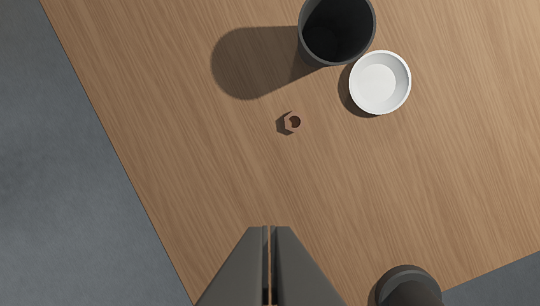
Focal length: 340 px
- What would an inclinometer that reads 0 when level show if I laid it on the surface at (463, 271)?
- 0 degrees.
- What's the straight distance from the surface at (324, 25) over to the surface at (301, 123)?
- 12.9 centimeters.
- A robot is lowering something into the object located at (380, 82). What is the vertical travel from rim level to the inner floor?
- 1.4 centimeters.
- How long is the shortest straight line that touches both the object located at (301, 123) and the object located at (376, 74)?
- 6.6 centimeters.
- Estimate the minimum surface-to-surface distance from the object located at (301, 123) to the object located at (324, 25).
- 6.1 centimeters.
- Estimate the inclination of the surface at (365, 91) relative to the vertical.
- 90 degrees.
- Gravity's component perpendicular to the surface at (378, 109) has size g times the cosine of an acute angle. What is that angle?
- 49 degrees.
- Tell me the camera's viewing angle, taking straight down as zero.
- 7 degrees.
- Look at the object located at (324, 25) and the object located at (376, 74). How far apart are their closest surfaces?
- 2.2 centimeters.
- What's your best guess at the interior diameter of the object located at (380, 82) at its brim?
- 7.5 centimeters.
